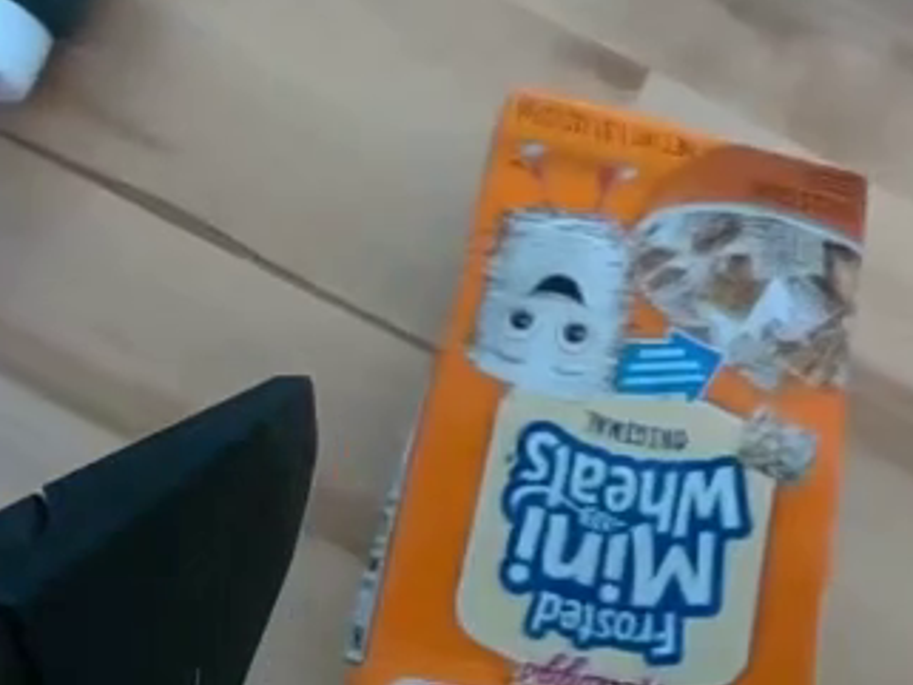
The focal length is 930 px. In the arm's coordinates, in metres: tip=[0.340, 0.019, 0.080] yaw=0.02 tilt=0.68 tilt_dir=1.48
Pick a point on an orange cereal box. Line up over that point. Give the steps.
Orange cereal box: at (632, 459)
Going straight down, the gripper lands at: (619, 470)
Offset right in the image ≈ 0.002 m
Offset up in the image ≈ 0.003 m
Image right, in the arm's axes = (cos(yaw), sin(yaw)) = (cos(0.02), sin(0.02)) = (1.000, 0.020)
Image up, in the arm's axes = (-sin(yaw), cos(yaw)) = (-0.020, 1.000)
Move = offset right × image right + offset up × image up = 0.002 × (1.000, 0.020) + 0.003 × (-0.020, 1.000) = (0.002, 0.003) m
Target = tip + move = (0.340, 0.019) + (0.002, 0.003) = (0.342, 0.022) m
Length of the move = √(0.002² + 0.003²) = 0.004 m
Lined up to begin with (within 0.02 m)? 0.004 < 0.02, so yes
